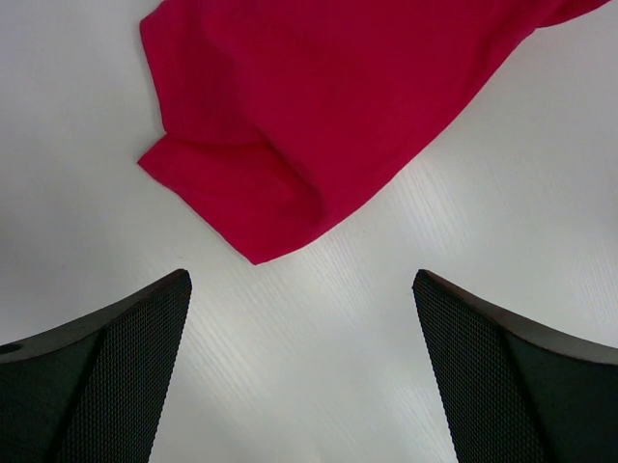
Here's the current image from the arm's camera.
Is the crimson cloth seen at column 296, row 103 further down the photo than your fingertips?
no
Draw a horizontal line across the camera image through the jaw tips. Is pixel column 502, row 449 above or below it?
below
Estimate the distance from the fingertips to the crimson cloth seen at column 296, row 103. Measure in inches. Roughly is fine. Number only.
7
